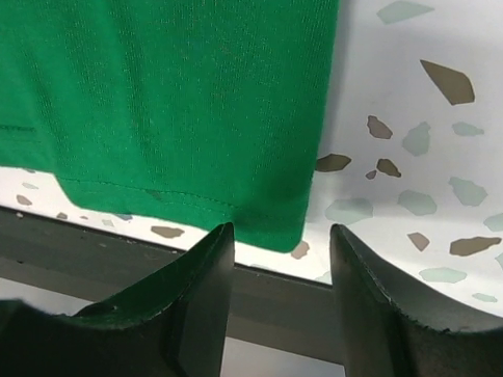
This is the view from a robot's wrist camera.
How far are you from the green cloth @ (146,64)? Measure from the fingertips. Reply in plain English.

roughly 72mm

